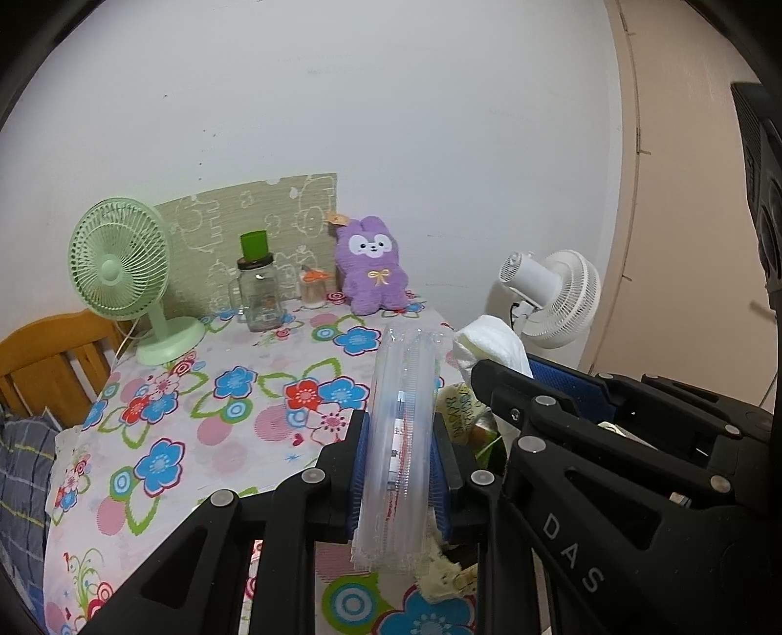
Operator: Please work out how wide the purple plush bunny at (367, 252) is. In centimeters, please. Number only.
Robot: 12.2
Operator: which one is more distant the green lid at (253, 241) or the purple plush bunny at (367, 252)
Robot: purple plush bunny
